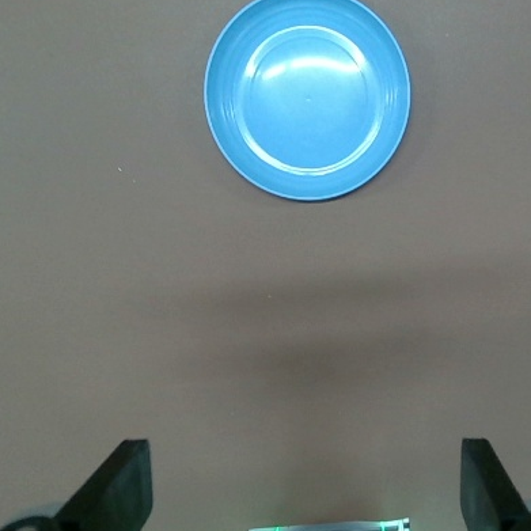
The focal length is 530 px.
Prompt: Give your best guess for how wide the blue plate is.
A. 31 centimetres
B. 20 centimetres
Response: B. 20 centimetres

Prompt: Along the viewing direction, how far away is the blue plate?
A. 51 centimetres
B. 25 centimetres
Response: A. 51 centimetres

